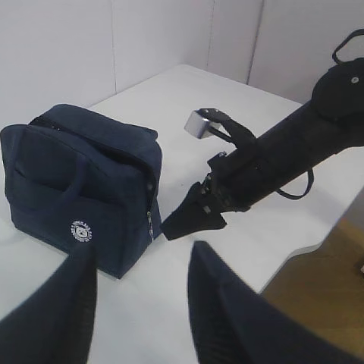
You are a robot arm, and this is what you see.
The bag near <83, 183> — how wide is it in reality? [m] I'd estimate 0.227 metres.
